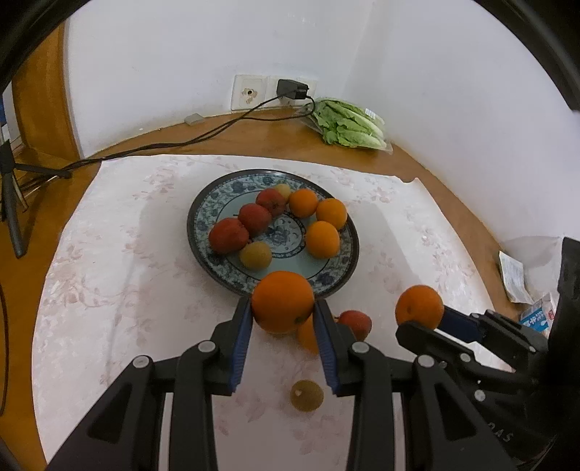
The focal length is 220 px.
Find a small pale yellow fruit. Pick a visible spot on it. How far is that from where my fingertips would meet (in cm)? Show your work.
Where the fingertips would meet: at (281, 306), depth ≈ 13.1 cm
Small pale yellow fruit: at (256, 254), depth ≈ 18.1 cm
Forward = object depth - fingertip depth = 18.1 - 13.1 = 5.0 cm
Right of the fingertips ≈ -2.0 cm
Down from the fingertips ≈ -3.0 cm
Straight-line distance = √(forward² + right² + down²) = √(5.0² + (-2.0)² + (-3.0)²) = 6.2 cm
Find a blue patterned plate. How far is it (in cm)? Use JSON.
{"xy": [222, 198], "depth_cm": 23.5}
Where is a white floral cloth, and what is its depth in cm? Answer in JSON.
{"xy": [127, 290], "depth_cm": 15.7}
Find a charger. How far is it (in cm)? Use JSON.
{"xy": [290, 89], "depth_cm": 41.4}
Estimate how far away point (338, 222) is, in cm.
22.5
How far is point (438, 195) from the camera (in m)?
0.435
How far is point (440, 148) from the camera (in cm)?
46.6
